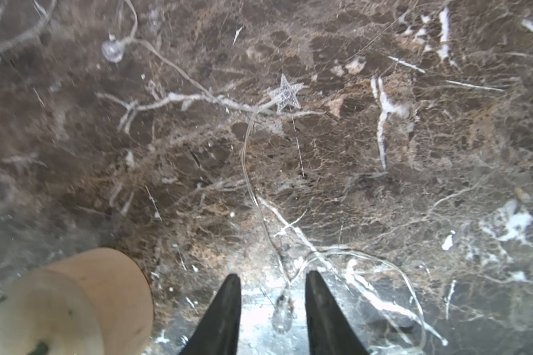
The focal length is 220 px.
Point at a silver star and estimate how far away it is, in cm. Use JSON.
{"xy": [283, 94], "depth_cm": 19.2}
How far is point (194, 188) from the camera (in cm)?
20.0
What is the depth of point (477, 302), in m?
0.159
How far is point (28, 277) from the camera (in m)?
0.166
